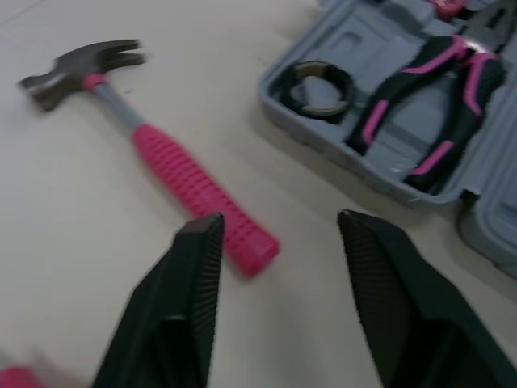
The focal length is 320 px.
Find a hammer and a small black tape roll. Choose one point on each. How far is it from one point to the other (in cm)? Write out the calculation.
Hammer: at (79, 70), depth ≈ 20.7 cm
Small black tape roll: at (324, 70), depth ≈ 19.4 cm
Difference across the image ≈ 15.9 cm
Depth difference = 20.7 - 19.4 = 1.3 cm
Straight-line distance = √(difference across the image² + depth difference²) = √(15.9² + 1.3²) = 16.0 cm
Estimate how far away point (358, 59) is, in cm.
20.0
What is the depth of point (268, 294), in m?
0.155
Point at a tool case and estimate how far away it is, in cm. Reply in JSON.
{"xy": [368, 38], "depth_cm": 20.6}
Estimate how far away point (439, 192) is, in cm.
15.7
